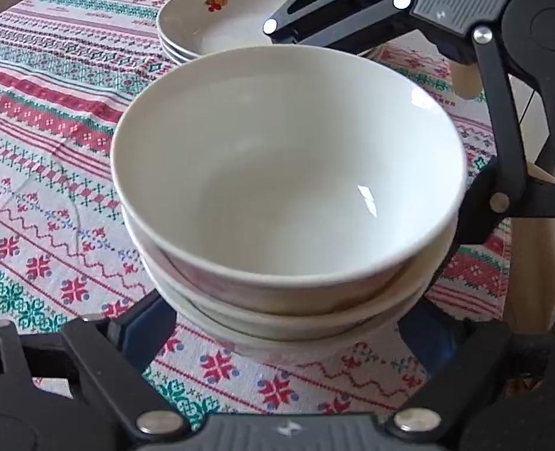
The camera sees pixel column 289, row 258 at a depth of 15.1 cm.
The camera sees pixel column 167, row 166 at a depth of 14.5 cm.
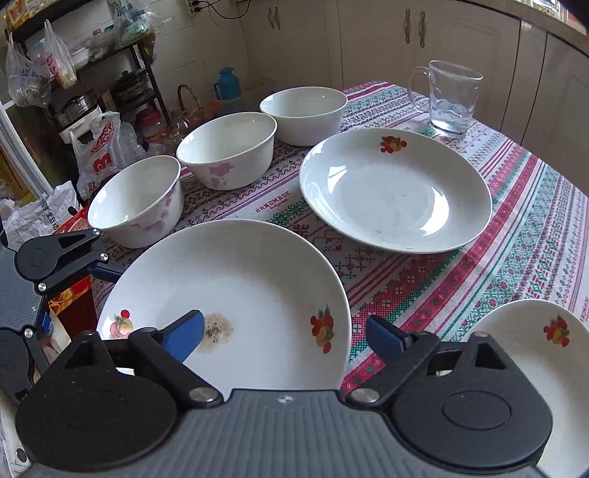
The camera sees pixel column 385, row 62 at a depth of 83.1 cm.
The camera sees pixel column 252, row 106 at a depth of 153.1 cm.
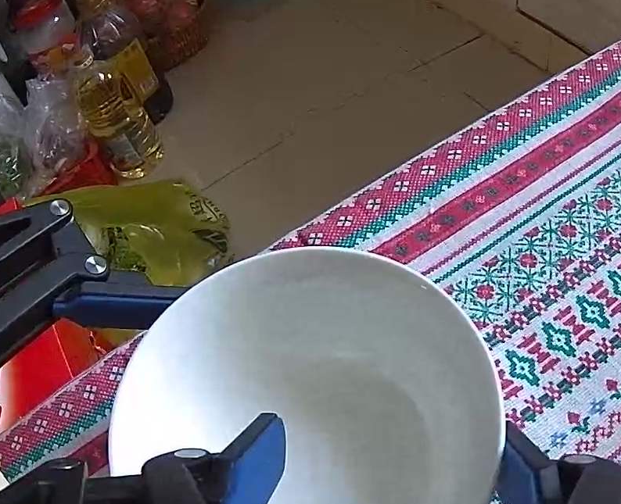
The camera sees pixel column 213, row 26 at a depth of 138.0 cm.
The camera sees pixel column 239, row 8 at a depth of 136.1 cm.
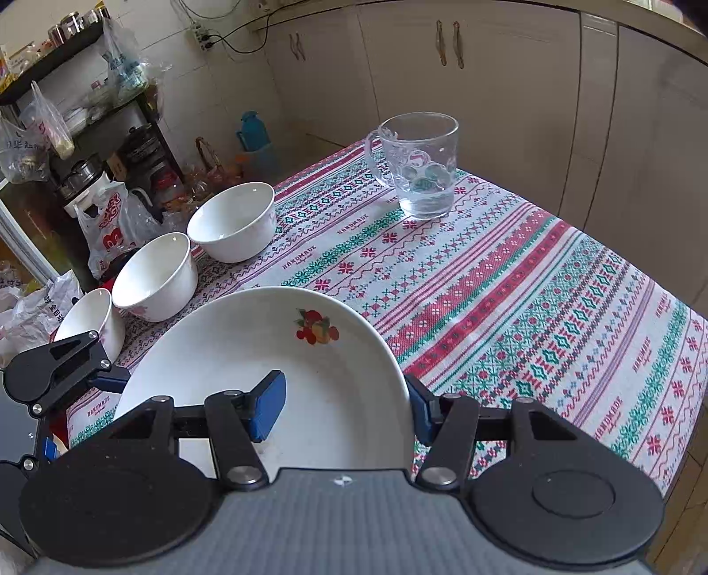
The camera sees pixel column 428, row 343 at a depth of 25.0 cm.
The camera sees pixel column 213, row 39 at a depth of 115.3 cm.
